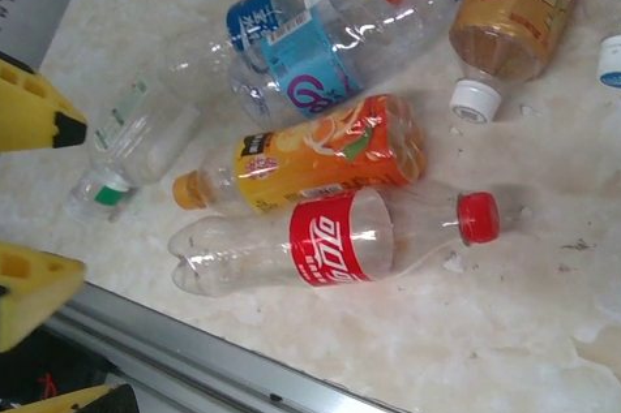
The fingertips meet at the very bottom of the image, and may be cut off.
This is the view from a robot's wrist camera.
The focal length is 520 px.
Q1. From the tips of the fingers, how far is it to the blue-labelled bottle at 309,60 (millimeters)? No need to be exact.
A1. around 309 mm

